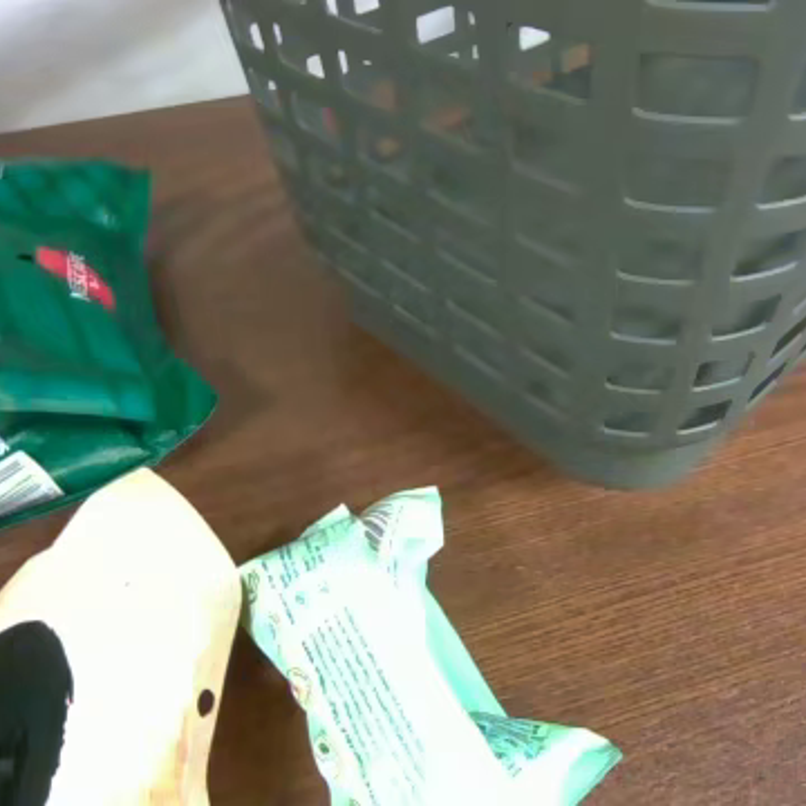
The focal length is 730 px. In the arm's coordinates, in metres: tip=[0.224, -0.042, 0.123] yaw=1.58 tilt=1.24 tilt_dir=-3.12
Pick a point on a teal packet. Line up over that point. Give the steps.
Teal packet: pixel (419, 742)
Going straight down, the gripper lands: below the image
Offset right in the image ≈ -0.014 m
Offset up in the image ≈ 0.024 m
Image right, in the arm's axes = (cos(yaw), sin(yaw)) = (cos(1.58), sin(1.58)) = (-0.009, 1.000)
Image up, in the arm's axes = (-sin(yaw), cos(yaw)) = (-1.000, -0.009)
Move = offset right × image right + offset up × image up = -0.014 × (-0.009, 1.000) + 0.024 × (-1.000, -0.009) = (-0.024, -0.014) m
New position = tip + move = (0.224, -0.042) + (-0.024, -0.014) = (0.200, -0.056) m
Length of the move = √((-0.024)² + (-0.014)²) = 0.028 m
Already lined up (within 0.02 m)? 0.028 ≥ 0.02, so no
